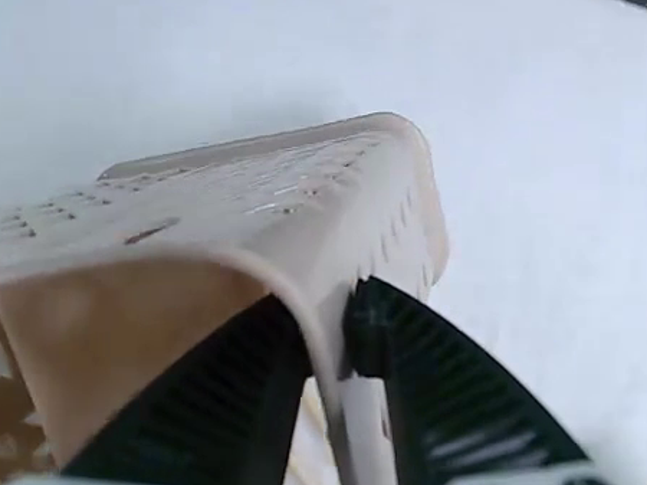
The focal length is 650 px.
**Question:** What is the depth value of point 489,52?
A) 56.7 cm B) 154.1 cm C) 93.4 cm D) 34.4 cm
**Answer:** D

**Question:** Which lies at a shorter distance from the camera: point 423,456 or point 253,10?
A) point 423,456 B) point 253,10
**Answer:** A

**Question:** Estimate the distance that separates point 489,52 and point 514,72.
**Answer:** 1.8 cm

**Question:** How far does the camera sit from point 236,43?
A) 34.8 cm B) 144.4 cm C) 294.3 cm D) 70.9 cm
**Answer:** A

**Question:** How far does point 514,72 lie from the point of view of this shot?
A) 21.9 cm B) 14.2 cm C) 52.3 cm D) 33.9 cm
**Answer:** D

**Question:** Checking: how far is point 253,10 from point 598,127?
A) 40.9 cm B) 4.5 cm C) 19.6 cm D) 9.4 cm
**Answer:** C

